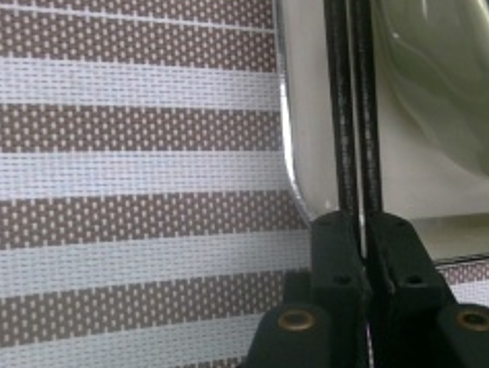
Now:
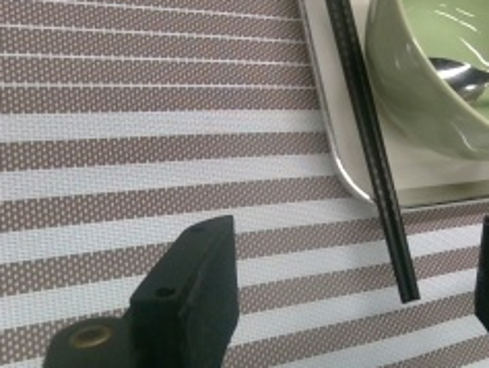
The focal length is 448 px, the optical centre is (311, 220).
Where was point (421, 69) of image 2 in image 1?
[468, 30]
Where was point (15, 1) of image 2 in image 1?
out of view
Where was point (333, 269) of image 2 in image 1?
hidden
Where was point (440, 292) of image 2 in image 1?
out of view
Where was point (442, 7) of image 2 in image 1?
out of view
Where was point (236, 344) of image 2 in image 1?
out of view
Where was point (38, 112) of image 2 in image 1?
out of view
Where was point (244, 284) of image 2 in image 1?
out of view
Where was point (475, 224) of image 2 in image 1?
out of view
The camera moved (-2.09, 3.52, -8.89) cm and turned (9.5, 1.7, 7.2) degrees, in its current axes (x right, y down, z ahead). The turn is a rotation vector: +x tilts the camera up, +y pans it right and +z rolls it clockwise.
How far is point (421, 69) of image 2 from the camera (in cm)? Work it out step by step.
In image 1: (468, 30)
Lens distortion: small
Corrected for the turn = (468, 30) rotated by (-9.5, -1.7, -7.2) degrees = (426, 98)
Disparity in y = 98 - 69 = 29 px
Pixels from centre = 98 - 220 = -122 px
Depth = (focal length * move down - pixels from centre * move ahead) / disparity = (448 * 3.52 - (-122) * (-8.89)) / 29 = (1576.96 - 1084.58) / 29 = 492.38 / 29 = 17.0 cm
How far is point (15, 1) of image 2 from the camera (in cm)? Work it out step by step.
In image 1: out of view, so can't triangulate
Depth by eye: about 17.8 cm
